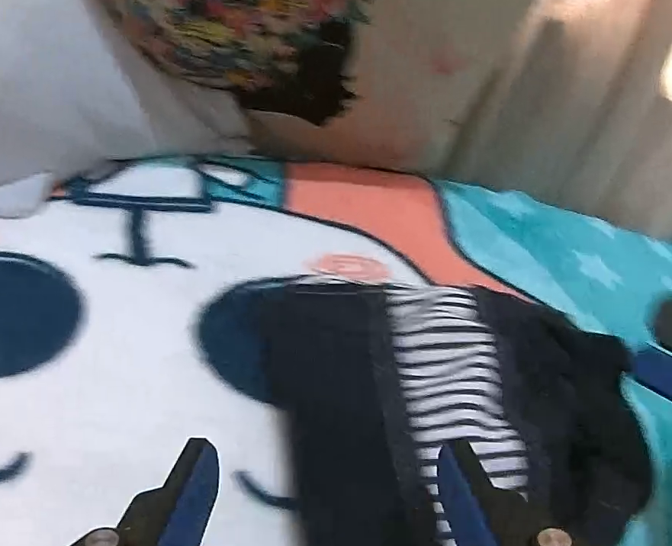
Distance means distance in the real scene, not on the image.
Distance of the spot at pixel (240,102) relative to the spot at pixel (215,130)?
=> 29 millimeters
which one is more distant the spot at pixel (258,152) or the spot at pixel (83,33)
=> the spot at pixel (258,152)
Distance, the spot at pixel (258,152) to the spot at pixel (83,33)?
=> 176 millimeters
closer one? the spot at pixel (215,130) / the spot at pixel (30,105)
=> the spot at pixel (30,105)
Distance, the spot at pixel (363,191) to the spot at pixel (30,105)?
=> 248 millimeters
